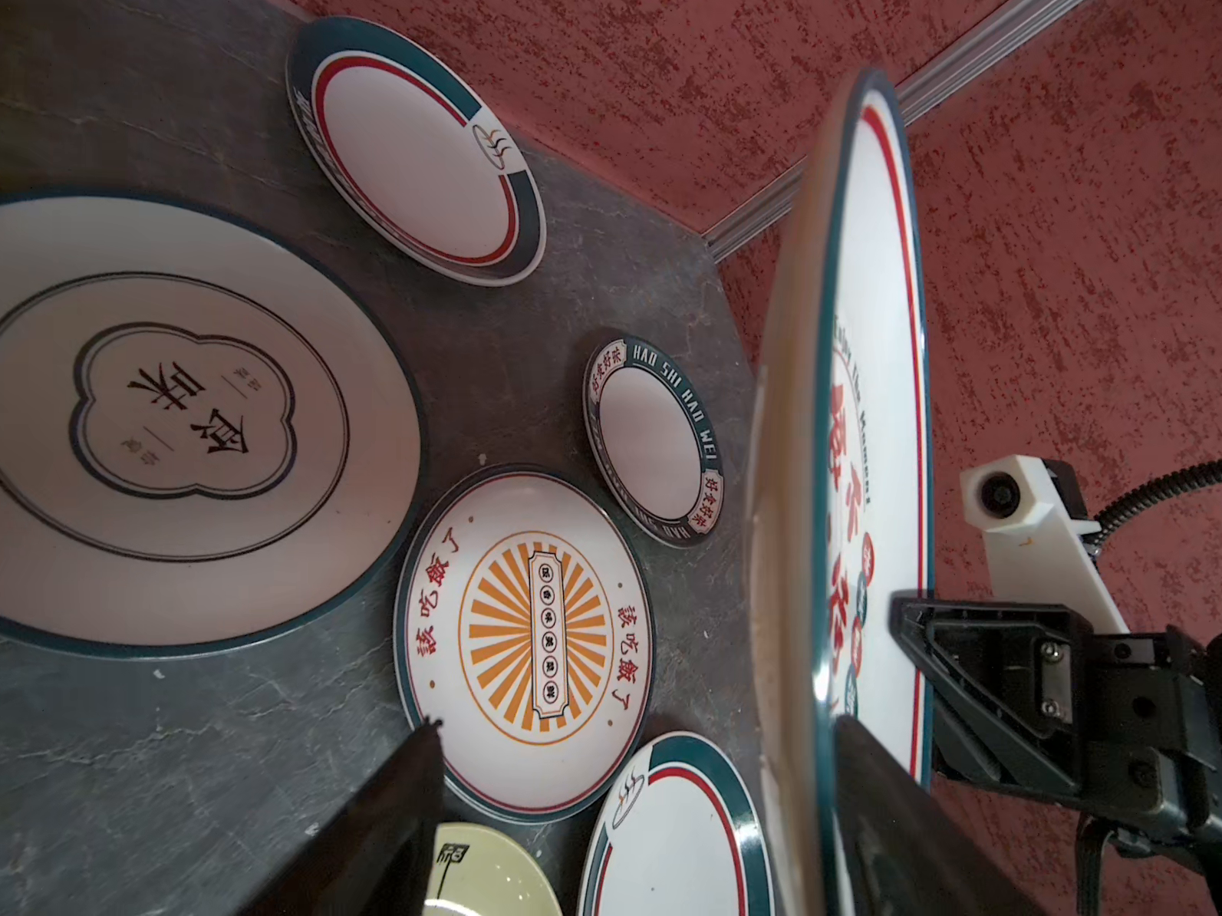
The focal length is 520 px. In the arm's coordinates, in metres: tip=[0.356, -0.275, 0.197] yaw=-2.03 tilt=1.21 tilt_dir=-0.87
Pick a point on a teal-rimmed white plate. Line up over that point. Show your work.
Teal-rimmed white plate: at (675, 856)
Going straight down, the gripper lands at: (632, 752)
Offset right in the picture ≈ 0.237 m
Offset up in the picture ≈ -0.033 m
Picture right, in the arm's axes = (cos(yaw), sin(yaw)) = (cos(-2.03), sin(-2.03)) = (-0.443, -0.896)
Picture up, in the arm's axes = (-sin(yaw), cos(yaw)) = (0.896, -0.443)
Move = offset right × picture right + offset up × picture up = 0.237 × (-0.443, -0.896) + (-0.033) × (0.896, -0.443) = (-0.135, -0.198) m
Goal = tip + move = (0.356, -0.275) + (-0.135, -0.198) = (0.221, -0.473) m
Length of the move = √((-0.135)² + (-0.198)²) = 0.240 m
Lined up before the move (within 0.02 m)? 0.240 ≥ 0.02, so no
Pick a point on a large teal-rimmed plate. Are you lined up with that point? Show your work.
Large teal-rimmed plate: at (808, 658)
Going straight down, the gripper lands at: (632, 752)
Offset right in the picture ≈ -0.006 m (measured in the arm's xy plane; from this camera angle, the point appears right of the landing spot)
Offset up in the picture ≈ 0.008 m
Picture right, in the arm's axes = (cos(yaw), sin(yaw)) = (cos(-2.03), sin(-2.03)) = (-0.443, -0.896)
Picture up, in the arm's axes = (-sin(yaw), cos(yaw)) = (0.896, -0.443)
Move = offset right × picture right + offset up × picture up = -0.006 × (-0.443, -0.896) + 0.008 × (0.896, -0.443) = (0.010, 0.002) m
Goal = tip + move = (0.356, -0.275) + (0.010, 0.002) = (0.366, -0.273) m
Length of the move = √(0.010² + 0.002²) = 0.010 m
Lined up (within 0.02 m)? 0.010 < 0.02, so yes
